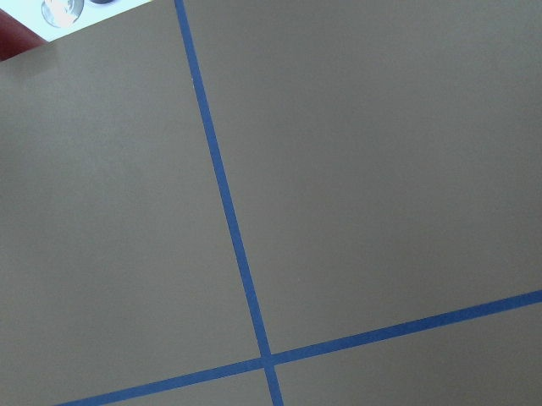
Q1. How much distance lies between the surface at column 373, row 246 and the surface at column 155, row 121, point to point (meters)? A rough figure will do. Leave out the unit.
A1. 0.26

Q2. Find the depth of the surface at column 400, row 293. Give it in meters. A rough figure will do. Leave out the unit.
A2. 0.36

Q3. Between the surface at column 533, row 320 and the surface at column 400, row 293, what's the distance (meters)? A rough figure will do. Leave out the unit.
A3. 0.11

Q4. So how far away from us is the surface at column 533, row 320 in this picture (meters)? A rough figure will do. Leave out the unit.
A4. 0.34

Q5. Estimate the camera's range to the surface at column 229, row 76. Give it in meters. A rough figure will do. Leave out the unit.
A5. 0.41

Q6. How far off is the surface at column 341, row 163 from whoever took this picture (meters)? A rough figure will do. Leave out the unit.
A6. 0.38

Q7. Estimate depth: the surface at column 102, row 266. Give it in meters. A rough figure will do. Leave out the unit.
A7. 0.42

